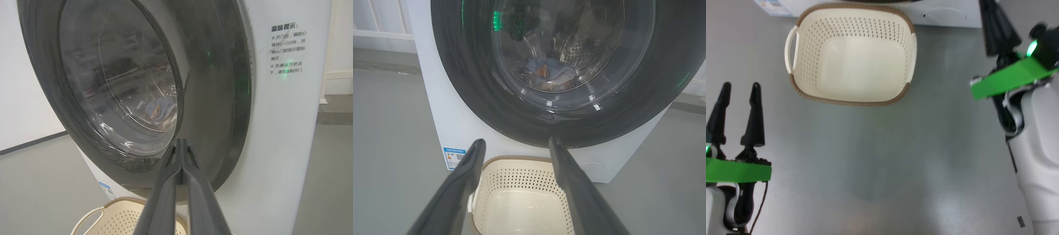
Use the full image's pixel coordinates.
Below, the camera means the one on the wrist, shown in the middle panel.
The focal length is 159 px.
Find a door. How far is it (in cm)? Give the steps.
Pixel: (470, 82)
Opposite edges: (447, 74), (695, 74)
Size in the image = 695 - 447 = 248 px
Actual size ≈ 45.5 cm
Distance = focal length × actual size / size in the image = 159 × 45.5 / 248 = 29.2 cm
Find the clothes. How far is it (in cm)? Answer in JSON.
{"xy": [548, 73], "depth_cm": 43.6}
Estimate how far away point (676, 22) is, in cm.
24.5
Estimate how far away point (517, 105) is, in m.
0.361
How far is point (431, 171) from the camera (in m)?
0.526
